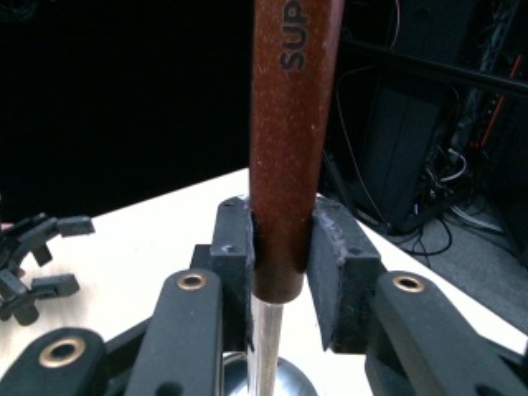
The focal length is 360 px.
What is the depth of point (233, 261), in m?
0.073
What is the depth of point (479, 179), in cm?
166.7
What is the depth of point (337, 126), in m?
1.512
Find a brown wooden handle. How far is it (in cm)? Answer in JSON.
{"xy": [296, 23], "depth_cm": 6.7}
